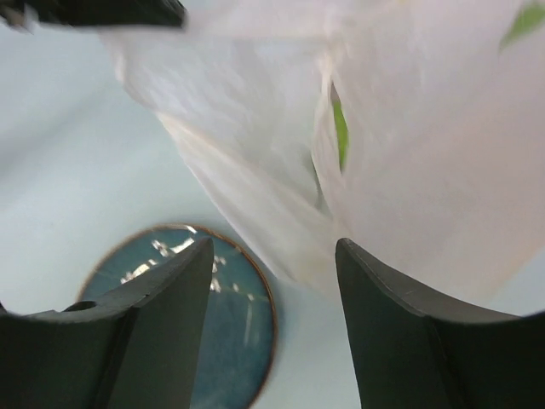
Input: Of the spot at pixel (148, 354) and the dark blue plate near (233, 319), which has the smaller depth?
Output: the spot at pixel (148, 354)
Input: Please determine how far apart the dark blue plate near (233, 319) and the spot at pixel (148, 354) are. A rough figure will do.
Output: around 289 mm
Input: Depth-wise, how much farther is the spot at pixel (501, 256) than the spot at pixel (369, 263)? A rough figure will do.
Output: around 243 mm
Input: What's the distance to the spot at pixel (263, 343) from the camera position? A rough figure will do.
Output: around 337 mm
